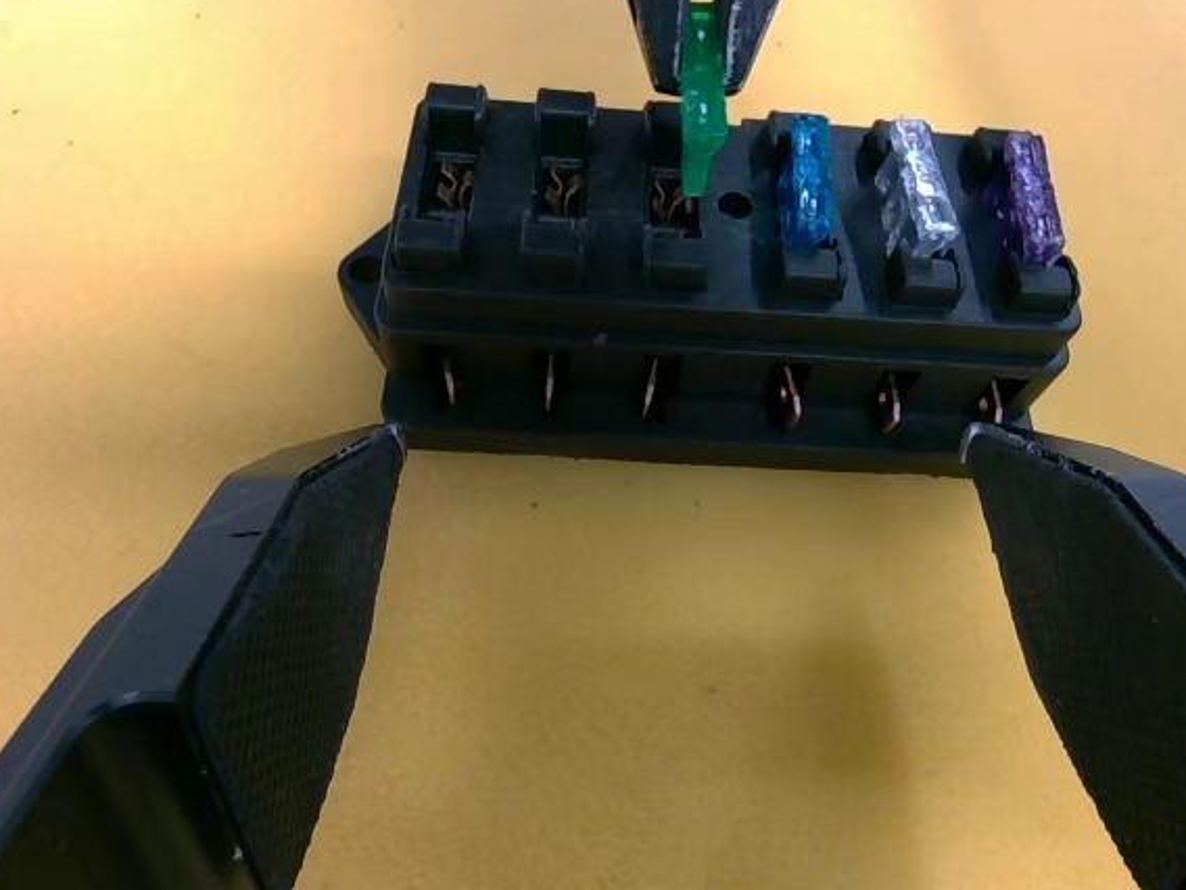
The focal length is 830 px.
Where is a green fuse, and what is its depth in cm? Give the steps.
Location: (704, 90)
Endpoints: (700, 2), (706, 190)
Size in the image = √((706 - 700)² + (190 - 2)²) = 188 px
Real size ≈ 2.2 cm
Distance from the camera = focal length × real size / size in the image = 830 × 2.2 / 188 = 9.7 cm
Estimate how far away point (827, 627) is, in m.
0.11
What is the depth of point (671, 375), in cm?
11.2
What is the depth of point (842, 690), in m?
0.10
